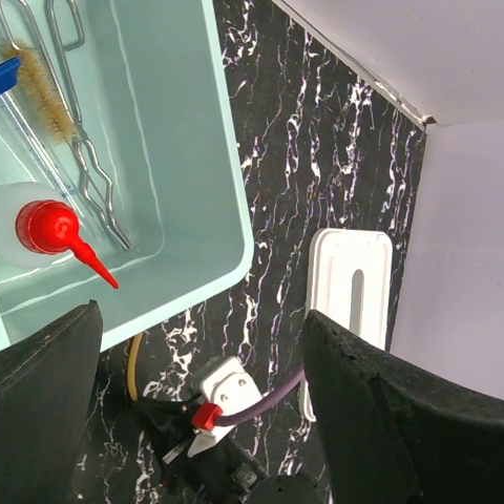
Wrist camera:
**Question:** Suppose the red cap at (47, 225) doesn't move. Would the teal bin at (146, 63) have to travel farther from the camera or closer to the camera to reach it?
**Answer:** closer

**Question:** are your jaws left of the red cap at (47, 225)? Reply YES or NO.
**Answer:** NO

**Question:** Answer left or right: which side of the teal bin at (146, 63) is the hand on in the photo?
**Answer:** right

